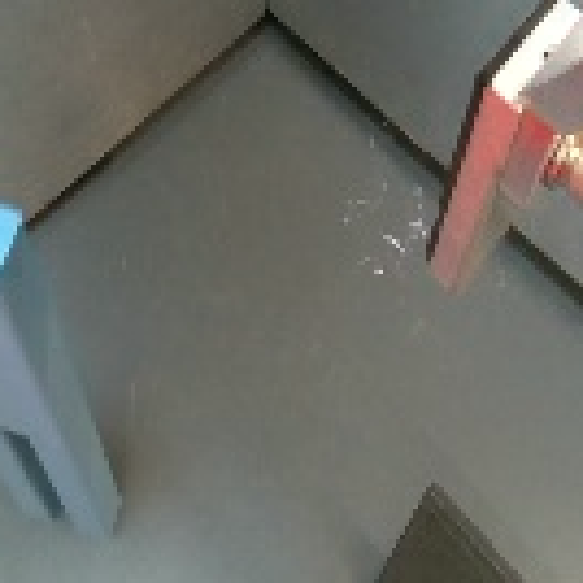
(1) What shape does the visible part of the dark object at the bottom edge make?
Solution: A pointed corner, like a triangle
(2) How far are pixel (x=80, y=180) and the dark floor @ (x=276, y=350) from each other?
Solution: I get 13 centimetres.
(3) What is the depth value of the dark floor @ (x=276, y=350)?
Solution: It's 32 centimetres away.
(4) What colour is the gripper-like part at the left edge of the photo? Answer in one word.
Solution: Blue
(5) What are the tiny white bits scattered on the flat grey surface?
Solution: Small specks or flakes
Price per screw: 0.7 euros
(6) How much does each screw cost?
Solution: Each screw costs 0.7 euros.
